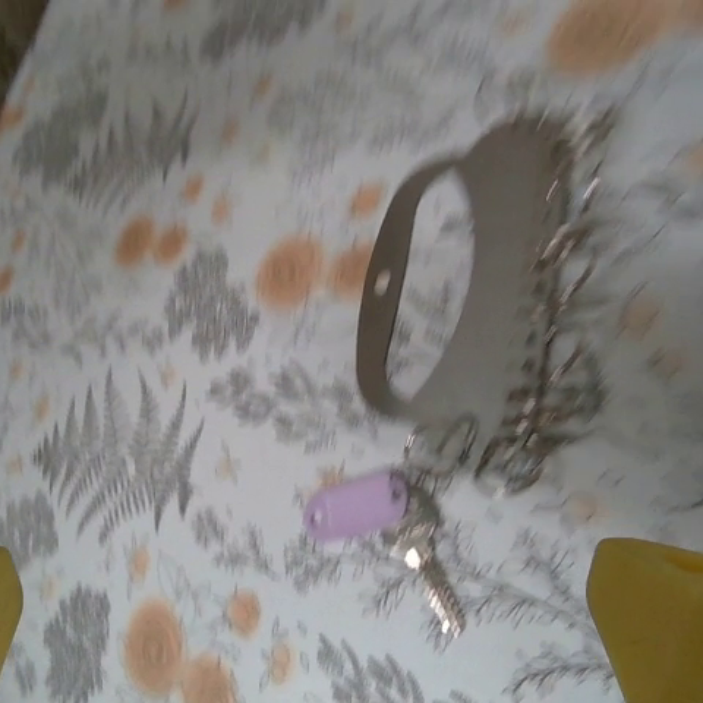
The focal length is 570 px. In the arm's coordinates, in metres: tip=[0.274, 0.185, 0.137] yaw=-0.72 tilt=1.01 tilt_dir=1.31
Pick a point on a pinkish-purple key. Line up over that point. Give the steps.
Pinkish-purple key: at (362, 506)
Spot straight below the gripper: (524, 586)
Error right in the picture ≈ -0.057 m
Error up in the picture ≈ 0.032 m
Picture right, in the arm's axes = (cos(yaw), sin(yaw)) = (cos(-0.72), sin(-0.72)) = (0.752, -0.659)
Picture up, in the arm's axes = (-sin(yaw), cos(yaw)) = (0.659, 0.752)
Move = error right * picture right + error up * picture up = -0.057 * (0.752, -0.659) + 0.032 * (0.659, 0.752) = (-0.022, 0.062) m
Goal = tip + move = (0.274, 0.185) + (-0.022, 0.062) = (0.252, 0.247) m
Length of the move = sqrt((-0.022)^2 + 0.062^2) = 0.066 m
Already lined up (within 0.02 m)? 0.066 >= 0.02, so no
